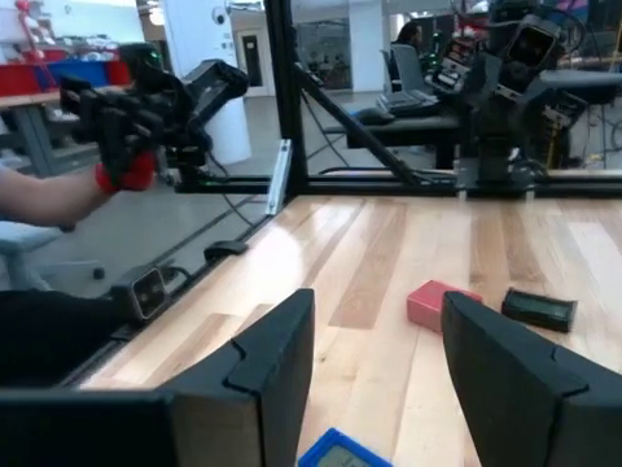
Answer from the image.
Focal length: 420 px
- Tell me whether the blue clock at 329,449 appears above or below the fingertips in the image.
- Below.
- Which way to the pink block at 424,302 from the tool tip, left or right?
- Right.
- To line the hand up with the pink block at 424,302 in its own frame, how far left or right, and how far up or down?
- Right 0.069 metres / down 0.143 metres.
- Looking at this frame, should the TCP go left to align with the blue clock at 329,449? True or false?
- True.
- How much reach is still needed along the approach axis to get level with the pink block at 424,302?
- 0.255 metres.
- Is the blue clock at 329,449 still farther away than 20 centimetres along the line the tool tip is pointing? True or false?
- False.
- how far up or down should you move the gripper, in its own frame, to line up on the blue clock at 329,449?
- Down 0.167 metres.
